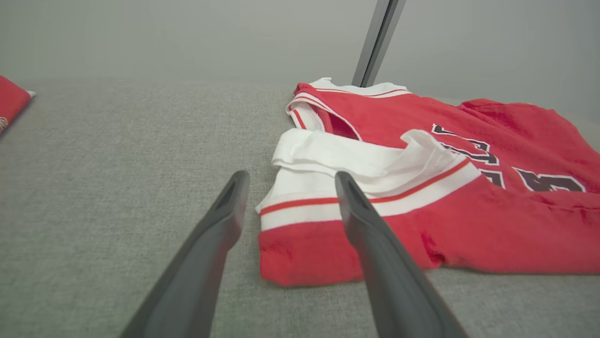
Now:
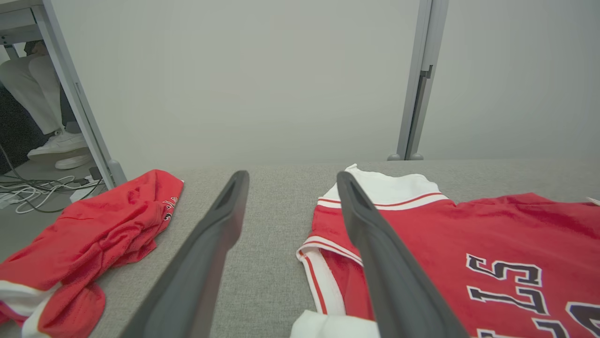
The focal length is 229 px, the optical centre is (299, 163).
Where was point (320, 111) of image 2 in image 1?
[268, 16]
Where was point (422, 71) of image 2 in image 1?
out of view
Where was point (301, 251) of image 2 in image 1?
hidden
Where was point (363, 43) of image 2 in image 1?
out of view
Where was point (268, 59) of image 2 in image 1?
out of view
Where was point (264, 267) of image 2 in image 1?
[139, 248]
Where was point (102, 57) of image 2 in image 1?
out of view
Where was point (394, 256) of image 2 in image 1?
on the gripper
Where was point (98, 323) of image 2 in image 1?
out of view
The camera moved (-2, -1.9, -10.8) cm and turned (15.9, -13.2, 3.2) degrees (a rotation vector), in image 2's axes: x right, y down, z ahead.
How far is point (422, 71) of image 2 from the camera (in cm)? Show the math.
Same point in image 1: out of view, so can't triangulate
Estimated depth: about 61.9 cm
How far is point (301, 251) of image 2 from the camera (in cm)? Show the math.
Same point in image 1: hidden, so can't triangulate
Estimated depth: about 24.0 cm
